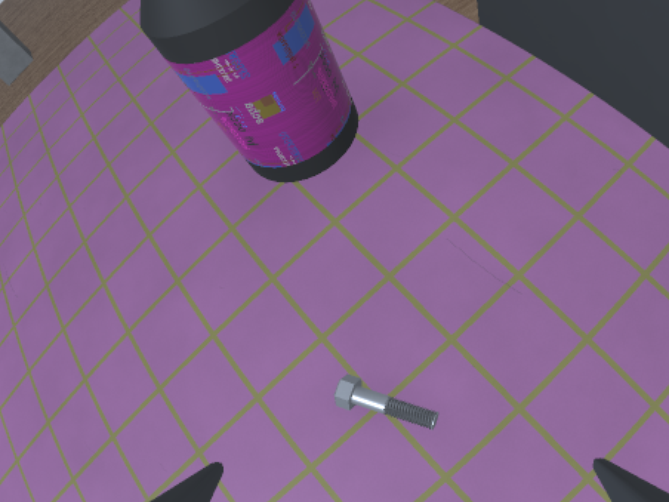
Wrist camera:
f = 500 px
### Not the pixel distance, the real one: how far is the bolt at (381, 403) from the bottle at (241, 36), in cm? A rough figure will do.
Roughly 15 cm.

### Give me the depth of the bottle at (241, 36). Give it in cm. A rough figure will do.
Roughly 17 cm.

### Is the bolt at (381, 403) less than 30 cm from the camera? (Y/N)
Y.

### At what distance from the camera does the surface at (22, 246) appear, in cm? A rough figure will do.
Roughly 32 cm.

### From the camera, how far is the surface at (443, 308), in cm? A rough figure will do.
Roughly 21 cm.

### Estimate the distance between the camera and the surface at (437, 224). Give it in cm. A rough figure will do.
Roughly 23 cm.

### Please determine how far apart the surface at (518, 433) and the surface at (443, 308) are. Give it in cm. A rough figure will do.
Roughly 6 cm.

